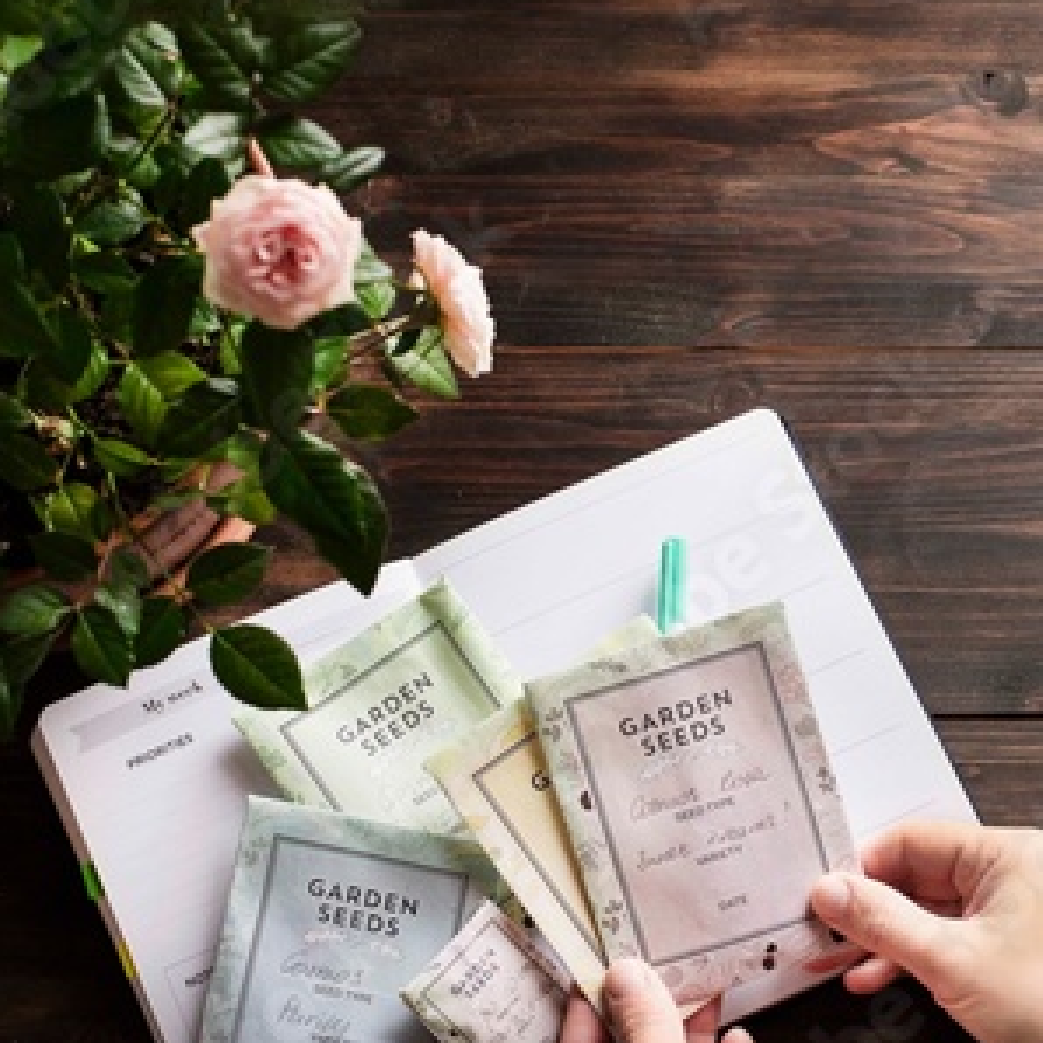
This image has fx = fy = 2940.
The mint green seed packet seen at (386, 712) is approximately 9.4 cm in width.
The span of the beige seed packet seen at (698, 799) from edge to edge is 9.8 cm.
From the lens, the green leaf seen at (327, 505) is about 84.1 cm away.
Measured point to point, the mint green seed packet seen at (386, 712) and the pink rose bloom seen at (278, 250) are 30.3 cm apart.
